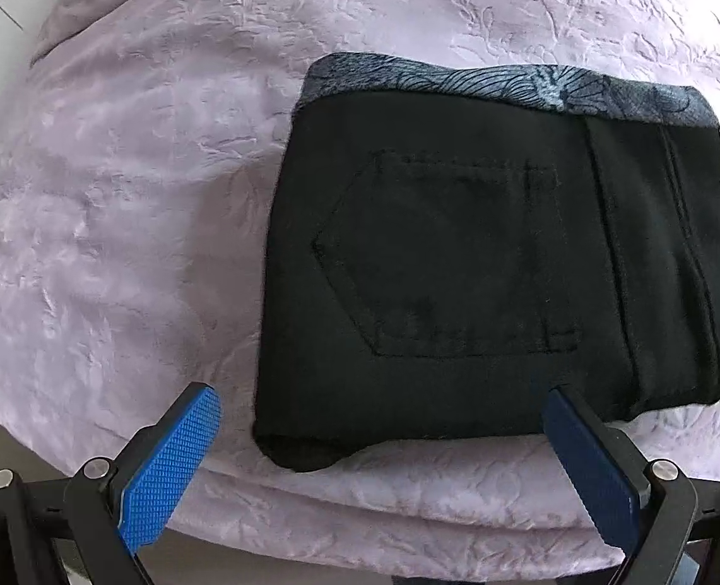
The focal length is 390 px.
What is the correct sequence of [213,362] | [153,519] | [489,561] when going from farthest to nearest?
[213,362], [489,561], [153,519]

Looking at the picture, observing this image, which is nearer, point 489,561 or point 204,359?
point 489,561

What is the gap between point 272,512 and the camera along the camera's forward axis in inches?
6.81

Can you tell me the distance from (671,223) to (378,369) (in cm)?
16.0

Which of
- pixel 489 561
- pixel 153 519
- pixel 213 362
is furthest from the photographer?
pixel 213 362

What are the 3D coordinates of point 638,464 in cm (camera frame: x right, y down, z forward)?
(5.9, 3.9, 6.2)

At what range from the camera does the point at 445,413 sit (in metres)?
0.144

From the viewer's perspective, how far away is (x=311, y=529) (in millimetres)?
168

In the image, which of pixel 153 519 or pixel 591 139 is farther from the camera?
pixel 591 139

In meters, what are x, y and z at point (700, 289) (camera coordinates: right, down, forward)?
(0.159, 0.002, 0.130)

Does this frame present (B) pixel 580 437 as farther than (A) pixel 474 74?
No

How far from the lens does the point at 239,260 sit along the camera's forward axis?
0.233 meters

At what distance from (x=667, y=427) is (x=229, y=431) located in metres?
0.244

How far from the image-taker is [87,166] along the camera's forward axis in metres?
0.274

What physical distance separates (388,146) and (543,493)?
0.183 m

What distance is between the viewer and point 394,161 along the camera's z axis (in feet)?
0.538

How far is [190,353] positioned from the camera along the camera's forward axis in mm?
214

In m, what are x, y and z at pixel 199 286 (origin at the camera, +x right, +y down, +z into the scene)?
(-0.100, -0.003, 0.229)

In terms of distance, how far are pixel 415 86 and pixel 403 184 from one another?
55mm

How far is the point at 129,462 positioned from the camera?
72 mm

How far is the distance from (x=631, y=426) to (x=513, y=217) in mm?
133

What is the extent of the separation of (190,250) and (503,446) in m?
0.220

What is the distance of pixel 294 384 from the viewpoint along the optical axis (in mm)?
152
